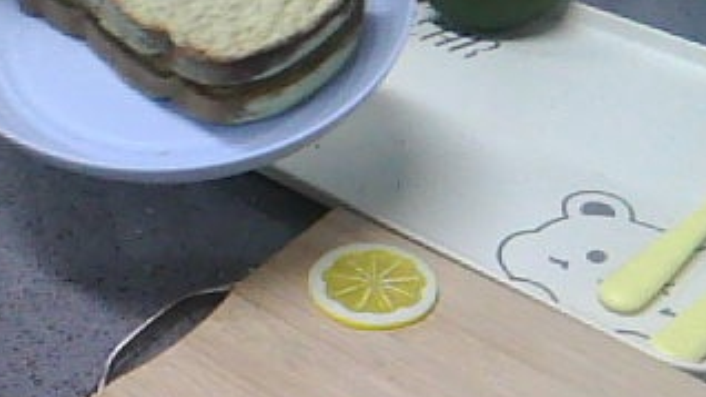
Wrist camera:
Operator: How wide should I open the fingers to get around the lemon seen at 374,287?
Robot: A grasp on the lemon seen at 374,287 requires a jaw opening of about 0.057 meters.
